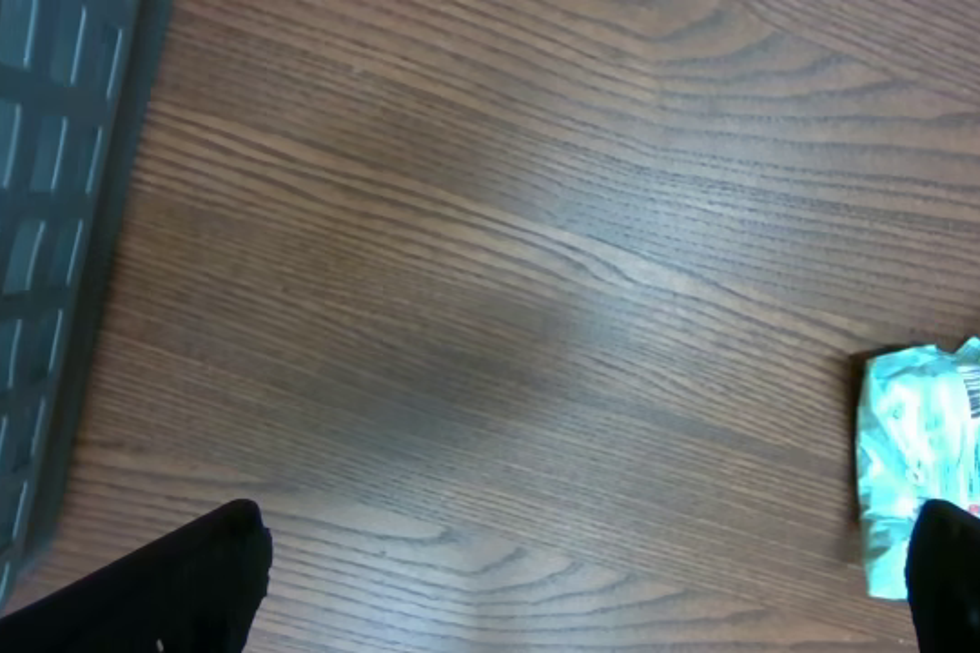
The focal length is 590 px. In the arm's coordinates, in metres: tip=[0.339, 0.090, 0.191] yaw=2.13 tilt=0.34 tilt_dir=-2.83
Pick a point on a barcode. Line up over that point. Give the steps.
Barcode: at (970, 372)
Going straight down, the gripper lands at: (523, 347)
Offset right in the image: about 0.222 m
Offset up in the image: about -0.011 m
Image right, in the arm's axes = (cos(yaw), sin(yaw)) = (cos(2.13), sin(2.13)) = (-0.531, 0.848)
Image up, in the arm's axes = (-sin(yaw), cos(yaw)) = (-0.848, -0.531)
Move = offset right * image right + offset up * image up = 0.222 * (-0.531, 0.848) + (-0.011) * (-0.848, -0.531) = (-0.109, 0.194) m
New position = tip + move = (0.339, 0.090) + (-0.109, 0.194) = (0.230, 0.284) m
Length of the move = sqrt((-0.109)^2 + 0.194^2) = 0.223 m
Already lined up (within 0.02 m)? 0.223 >= 0.02, so no
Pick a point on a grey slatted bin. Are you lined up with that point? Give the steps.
Grey slatted bin: at (68, 51)
Going straight down, the gripper lands at: (523, 347)
Offset right in the image: about -0.149 m
Offset up in the image: about 0.109 m
Image right, in the arm's axes = (cos(yaw), sin(yaw)) = (cos(2.13), sin(2.13)) = (-0.531, 0.848)
Image up, in the arm's axes = (-sin(yaw), cos(yaw)) = (-0.848, -0.531)
Move = offset right * image right + offset up * image up = -0.149 * (-0.531, 0.848) + 0.109 * (-0.848, -0.531) = (-0.013, -0.184) m
New position = tip + move = (0.339, 0.090) + (-0.013, -0.184) = (0.326, -0.094) m
Length of the move = sqrt((-0.013)^2 + (-0.184)^2) = 0.184 m
Lined up (within 0.02 m)? 0.184 >= 0.02, so no
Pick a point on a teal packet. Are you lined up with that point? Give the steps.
Teal packet: at (930, 425)
Going straight down, the gripper lands at: (523, 347)
Offset right in the image: about 0.202 m
Offset up in the image: about -0.038 m
Image right, in the arm's axes = (cos(yaw), sin(yaw)) = (cos(2.13), sin(2.13)) = (-0.531, 0.848)
Image up, in the arm's axes = (-sin(yaw), cos(yaw)) = (-0.848, -0.531)
Move = offset right * image right + offset up * image up = 0.202 * (-0.531, 0.848) + (-0.038) * (-0.848, -0.531) = (-0.075, 0.191) m
New position = tip + move = (0.339, 0.090) + (-0.075, 0.191) = (0.264, 0.281) m
Length of the move = sqrt((-0.075)^2 + 0.191^2) = 0.205 m
Lined up (within 0.02 m)? 0.205 >= 0.02, so no
